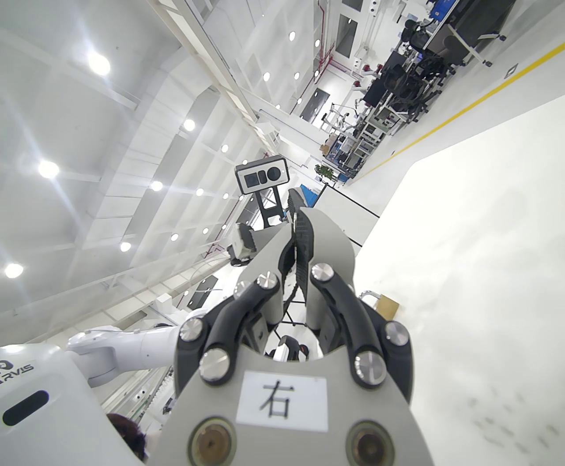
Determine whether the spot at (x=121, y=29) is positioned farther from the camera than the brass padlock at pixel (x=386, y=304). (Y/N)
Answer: Y
